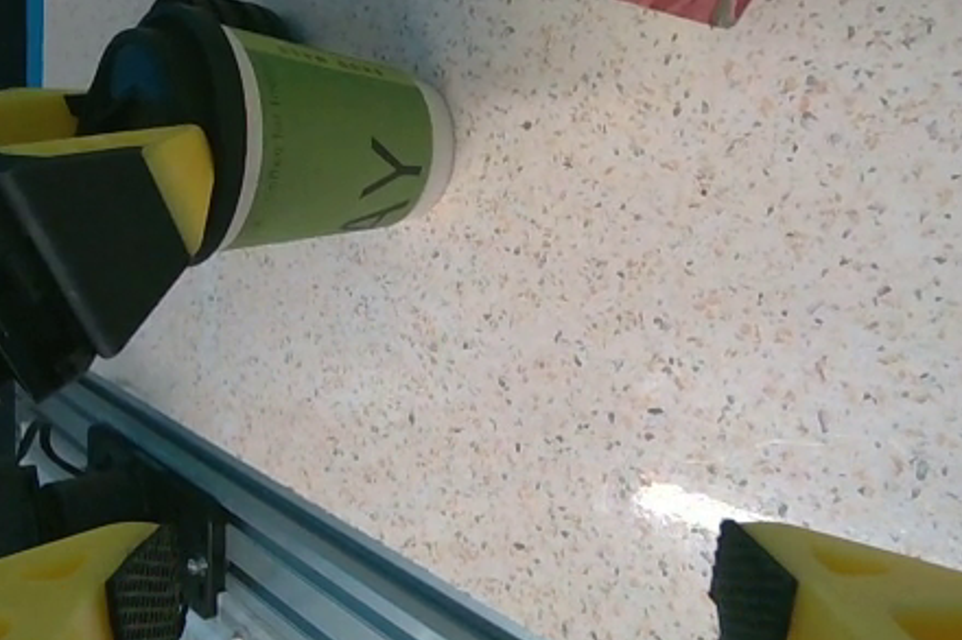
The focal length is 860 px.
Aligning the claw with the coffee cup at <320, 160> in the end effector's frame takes 41 millimeters to the left and 33 millimeters down.
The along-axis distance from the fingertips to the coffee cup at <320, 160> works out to 211 millimeters.
